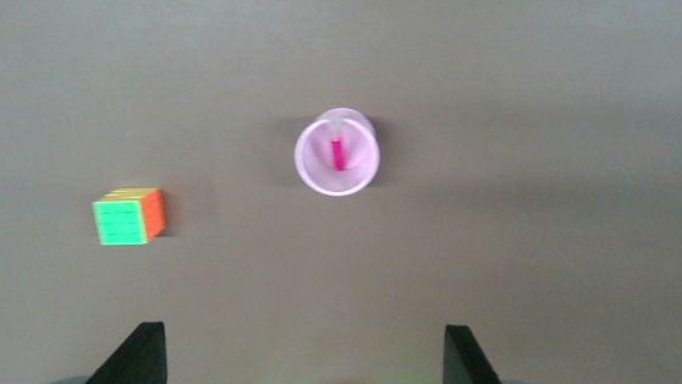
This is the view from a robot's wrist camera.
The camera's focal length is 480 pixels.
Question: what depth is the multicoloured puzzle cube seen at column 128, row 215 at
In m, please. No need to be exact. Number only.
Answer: 0.60

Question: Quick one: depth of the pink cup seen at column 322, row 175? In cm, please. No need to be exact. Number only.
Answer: 57

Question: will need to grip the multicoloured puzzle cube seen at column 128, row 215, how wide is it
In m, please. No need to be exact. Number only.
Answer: 0.09

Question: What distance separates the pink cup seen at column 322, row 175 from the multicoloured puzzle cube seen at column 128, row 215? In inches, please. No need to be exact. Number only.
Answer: 10

